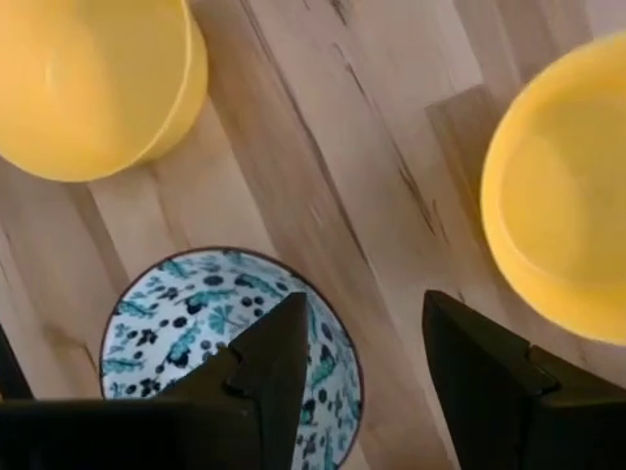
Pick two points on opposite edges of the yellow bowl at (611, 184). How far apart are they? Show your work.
Physical size: about 11.5 cm
Edge pixels: (610, 38), (610, 341)
Apparent size = 341 - 38 = 303 px
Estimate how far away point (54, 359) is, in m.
0.258
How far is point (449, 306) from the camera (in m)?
0.094
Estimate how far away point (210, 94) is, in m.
0.227
